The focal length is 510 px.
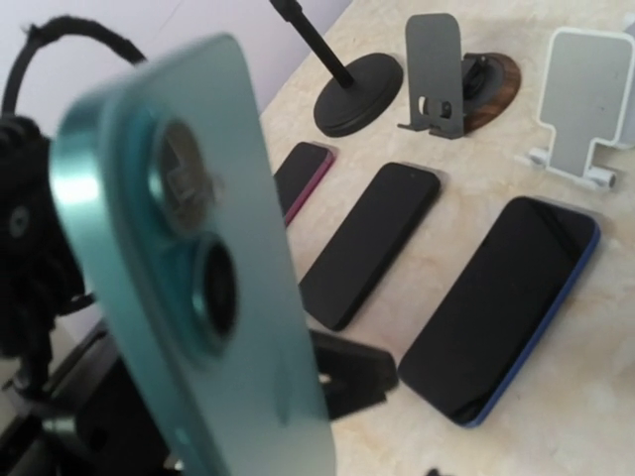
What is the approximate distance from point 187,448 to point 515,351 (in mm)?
244

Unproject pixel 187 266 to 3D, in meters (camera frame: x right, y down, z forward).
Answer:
(-0.016, 0.004, 0.065)

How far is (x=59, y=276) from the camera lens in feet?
0.392

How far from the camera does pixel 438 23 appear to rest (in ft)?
1.225

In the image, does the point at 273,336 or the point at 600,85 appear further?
the point at 600,85

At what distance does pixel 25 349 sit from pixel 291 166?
44.1 cm

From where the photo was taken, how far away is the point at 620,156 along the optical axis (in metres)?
0.298

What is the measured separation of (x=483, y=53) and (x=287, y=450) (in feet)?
1.392

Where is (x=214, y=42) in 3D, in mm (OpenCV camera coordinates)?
(-18, -36, 89)

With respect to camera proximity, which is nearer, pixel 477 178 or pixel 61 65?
pixel 477 178

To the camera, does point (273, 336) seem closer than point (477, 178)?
Yes

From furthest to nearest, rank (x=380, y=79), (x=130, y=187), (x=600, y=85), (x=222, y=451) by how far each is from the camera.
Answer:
1. (x=380, y=79)
2. (x=600, y=85)
3. (x=222, y=451)
4. (x=130, y=187)

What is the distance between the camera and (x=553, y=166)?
0.320 m

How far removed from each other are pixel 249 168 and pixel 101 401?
82 mm

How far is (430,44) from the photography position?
39.0 centimetres

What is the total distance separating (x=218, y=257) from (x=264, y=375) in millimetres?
35

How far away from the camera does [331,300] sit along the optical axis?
0.391 m

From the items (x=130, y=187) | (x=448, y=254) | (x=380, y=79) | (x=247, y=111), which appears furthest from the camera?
(x=380, y=79)

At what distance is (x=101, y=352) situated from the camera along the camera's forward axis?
0.493 feet

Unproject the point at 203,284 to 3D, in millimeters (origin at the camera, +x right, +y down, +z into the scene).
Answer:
(-15, 6, 68)

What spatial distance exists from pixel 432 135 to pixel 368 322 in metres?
0.178

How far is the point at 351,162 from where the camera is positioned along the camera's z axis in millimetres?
491

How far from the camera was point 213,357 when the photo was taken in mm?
72
